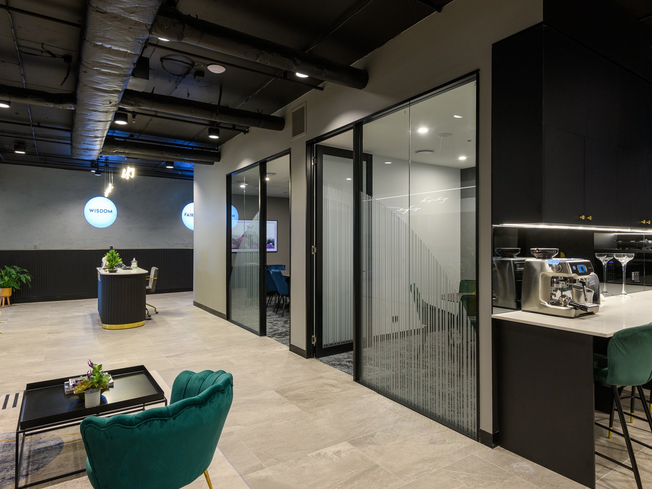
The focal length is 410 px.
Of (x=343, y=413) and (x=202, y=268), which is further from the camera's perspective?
(x=202, y=268)

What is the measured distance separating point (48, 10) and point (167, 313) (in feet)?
21.2

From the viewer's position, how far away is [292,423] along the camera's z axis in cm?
338

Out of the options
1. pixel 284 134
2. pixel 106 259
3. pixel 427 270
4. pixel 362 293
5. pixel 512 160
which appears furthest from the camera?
pixel 106 259

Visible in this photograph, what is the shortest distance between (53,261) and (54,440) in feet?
30.5

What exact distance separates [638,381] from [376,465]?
171 centimetres

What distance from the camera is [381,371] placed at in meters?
4.10

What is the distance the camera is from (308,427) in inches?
130

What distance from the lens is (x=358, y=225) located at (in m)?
4.38

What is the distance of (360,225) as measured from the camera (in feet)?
14.4

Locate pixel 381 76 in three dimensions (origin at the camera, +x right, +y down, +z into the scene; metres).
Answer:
(0.55, -1.66, 4.04)

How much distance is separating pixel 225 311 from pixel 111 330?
6.35 ft

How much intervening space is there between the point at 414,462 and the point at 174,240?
1120 centimetres

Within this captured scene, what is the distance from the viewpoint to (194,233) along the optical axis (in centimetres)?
944

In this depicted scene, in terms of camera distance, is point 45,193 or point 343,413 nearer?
point 343,413

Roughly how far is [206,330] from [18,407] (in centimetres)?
335

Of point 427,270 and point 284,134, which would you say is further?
point 284,134

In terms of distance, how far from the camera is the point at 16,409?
12.2ft

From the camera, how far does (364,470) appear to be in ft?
8.77

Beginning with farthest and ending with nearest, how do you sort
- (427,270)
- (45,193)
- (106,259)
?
1. (45,193)
2. (106,259)
3. (427,270)

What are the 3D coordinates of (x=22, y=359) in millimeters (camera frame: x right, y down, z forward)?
(-3864, 1461, 5327)

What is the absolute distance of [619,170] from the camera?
3376 mm

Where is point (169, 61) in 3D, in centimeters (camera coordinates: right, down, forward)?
(-172, -202, 457)
